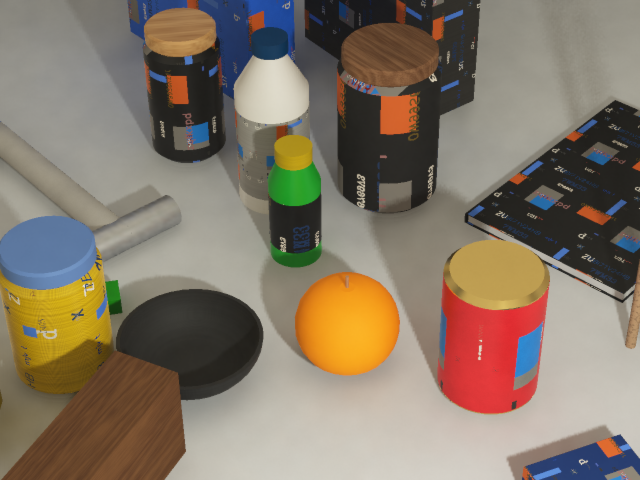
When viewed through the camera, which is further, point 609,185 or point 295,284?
point 609,185

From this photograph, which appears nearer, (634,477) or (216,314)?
(634,477)

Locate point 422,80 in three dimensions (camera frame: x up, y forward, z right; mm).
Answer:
(128, 1145, 82)

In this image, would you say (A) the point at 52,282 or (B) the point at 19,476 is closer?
(B) the point at 19,476

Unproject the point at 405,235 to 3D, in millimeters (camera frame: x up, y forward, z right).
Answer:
(4, 1197, 72)

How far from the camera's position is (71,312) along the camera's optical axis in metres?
1.003

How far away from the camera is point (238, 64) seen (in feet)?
4.347

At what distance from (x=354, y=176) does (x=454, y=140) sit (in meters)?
0.144

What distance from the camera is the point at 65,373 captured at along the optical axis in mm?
1035

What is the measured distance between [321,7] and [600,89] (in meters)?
0.283

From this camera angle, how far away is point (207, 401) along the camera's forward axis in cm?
104.8

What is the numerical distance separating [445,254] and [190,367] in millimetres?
243

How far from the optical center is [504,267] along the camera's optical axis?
3.257 feet

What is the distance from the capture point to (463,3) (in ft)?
4.180

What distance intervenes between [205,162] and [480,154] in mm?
248

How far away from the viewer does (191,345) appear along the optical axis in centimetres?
108.9

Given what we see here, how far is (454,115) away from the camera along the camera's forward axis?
1.336 m
